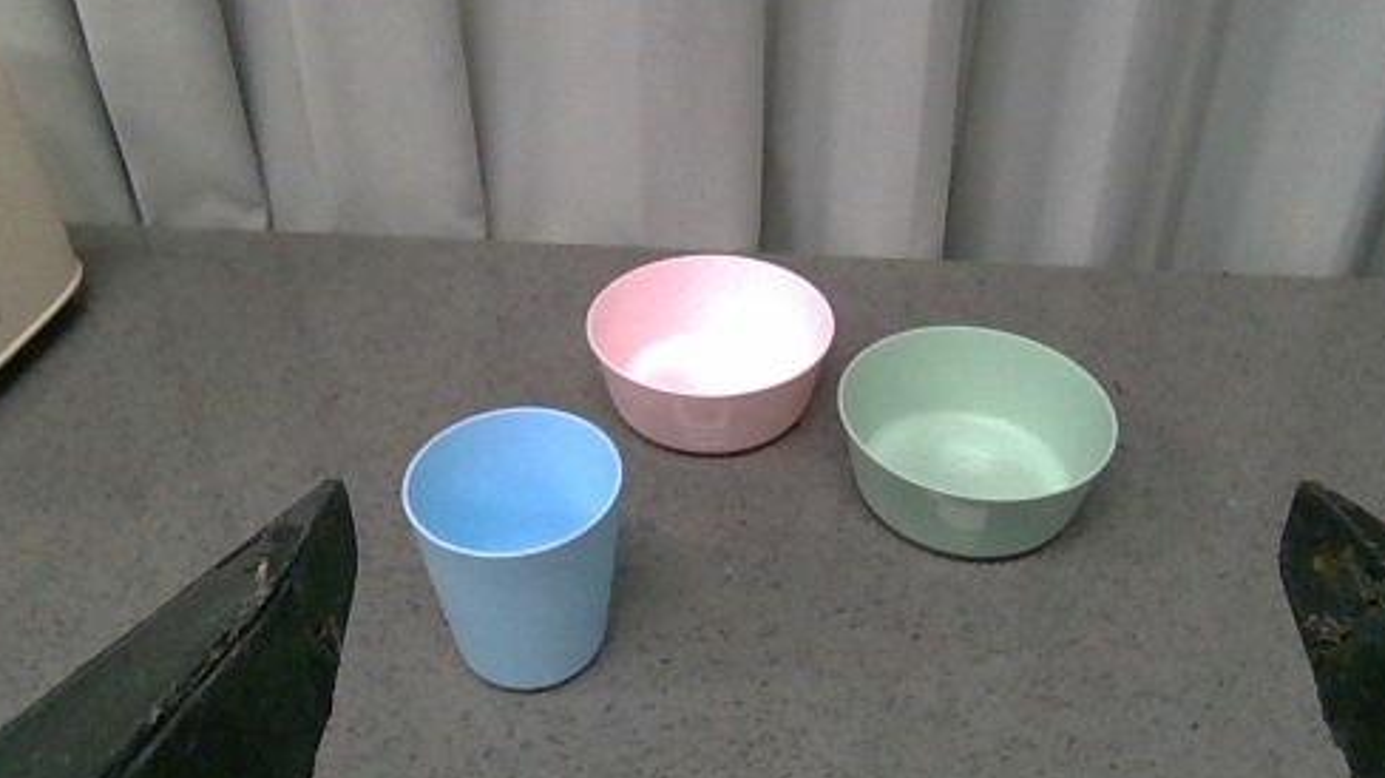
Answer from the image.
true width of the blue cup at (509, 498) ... 65 mm
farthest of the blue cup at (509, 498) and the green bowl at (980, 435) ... the green bowl
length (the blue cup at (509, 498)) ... 101 mm
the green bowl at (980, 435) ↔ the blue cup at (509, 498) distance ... 231 mm
